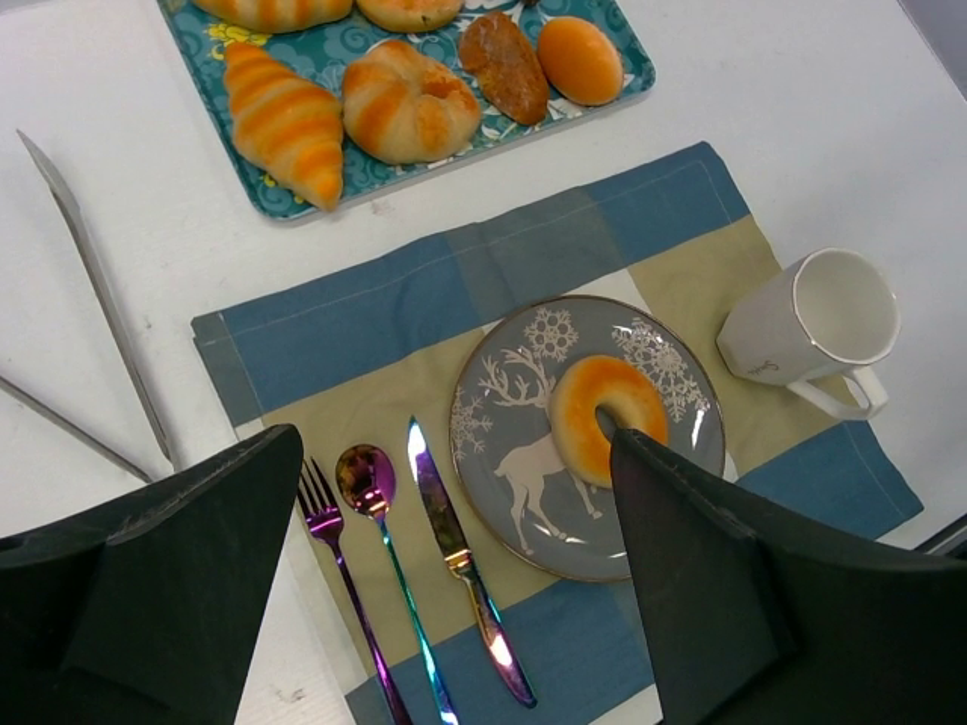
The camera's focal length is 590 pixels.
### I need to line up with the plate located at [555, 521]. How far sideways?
right by 6.1 centimeters

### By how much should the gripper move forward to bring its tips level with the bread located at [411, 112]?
34.8 centimeters

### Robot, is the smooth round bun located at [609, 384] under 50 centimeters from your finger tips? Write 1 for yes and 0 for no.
1

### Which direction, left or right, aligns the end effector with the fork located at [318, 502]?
left

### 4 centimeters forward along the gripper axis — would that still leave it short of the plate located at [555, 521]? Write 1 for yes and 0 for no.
1

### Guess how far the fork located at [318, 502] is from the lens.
40.8 centimeters

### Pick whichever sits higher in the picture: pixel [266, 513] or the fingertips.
the fingertips

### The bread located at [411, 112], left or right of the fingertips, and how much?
left by 4.6 centimeters

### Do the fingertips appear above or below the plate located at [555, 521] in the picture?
above

